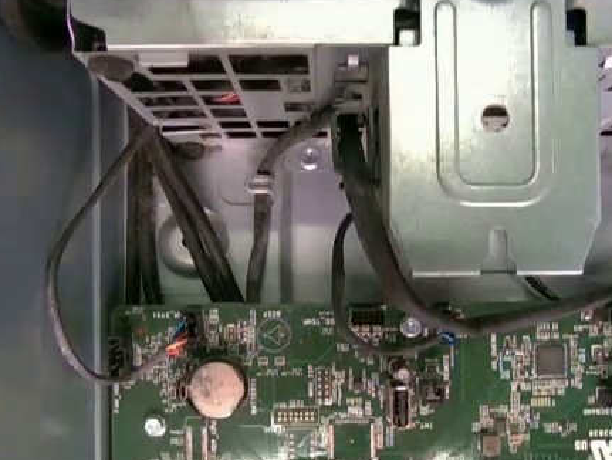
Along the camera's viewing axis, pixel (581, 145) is 12.5 cm out.
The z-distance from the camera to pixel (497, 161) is 12.5 cm.
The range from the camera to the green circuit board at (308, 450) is 20.1 cm.
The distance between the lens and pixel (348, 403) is 20.2 cm.
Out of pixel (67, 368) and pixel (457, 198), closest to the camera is pixel (457, 198).
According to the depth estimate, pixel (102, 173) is 20.4 cm from the camera.
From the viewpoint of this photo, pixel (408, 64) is 12.9 cm away.
